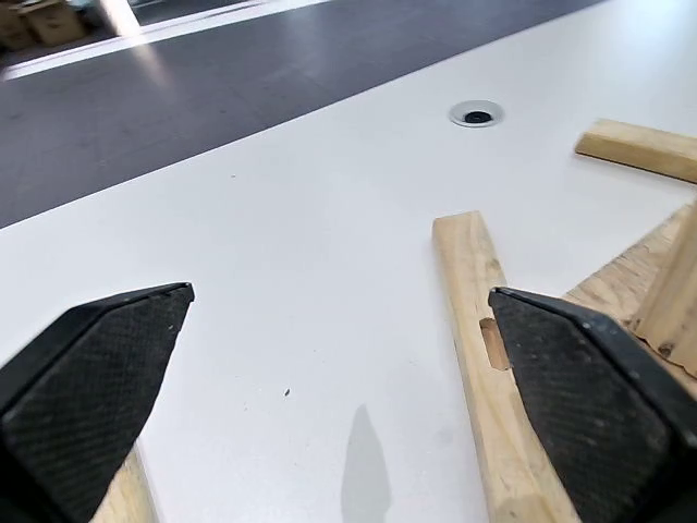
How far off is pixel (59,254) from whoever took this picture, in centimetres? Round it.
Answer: Approximately 32 cm
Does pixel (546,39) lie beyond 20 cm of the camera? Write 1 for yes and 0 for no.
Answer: 1
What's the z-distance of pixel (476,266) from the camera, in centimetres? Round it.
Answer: Approximately 21 cm
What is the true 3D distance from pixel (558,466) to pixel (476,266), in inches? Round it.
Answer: Approximately 6 in
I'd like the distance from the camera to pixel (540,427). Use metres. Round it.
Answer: Approximately 0.08 m
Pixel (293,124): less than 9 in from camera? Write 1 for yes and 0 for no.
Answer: 0
